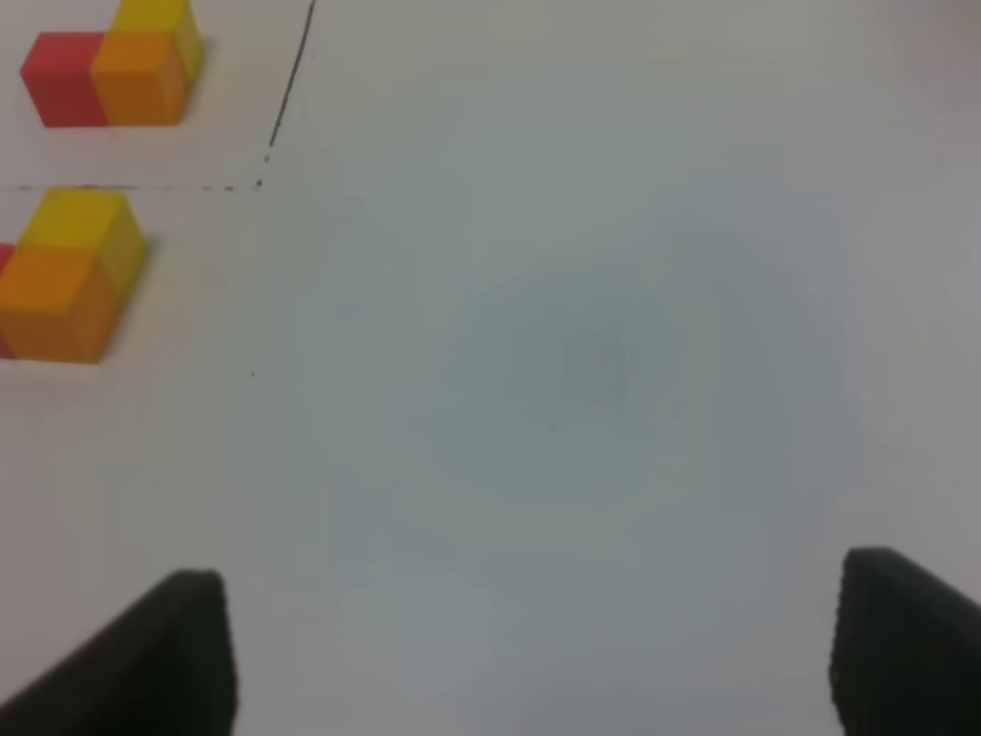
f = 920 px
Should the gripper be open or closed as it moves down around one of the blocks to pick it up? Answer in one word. Open
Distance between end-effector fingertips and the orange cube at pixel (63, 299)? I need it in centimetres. Something like 37.5cm.
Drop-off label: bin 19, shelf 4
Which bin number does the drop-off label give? The label gives bin 19.
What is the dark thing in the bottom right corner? A gripper finger
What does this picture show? A pale, mostly empty surface with red, yellow and orange blocks at the upper left, thin dark broken lines near them, and two dark gripper fingers at the bottom corners.
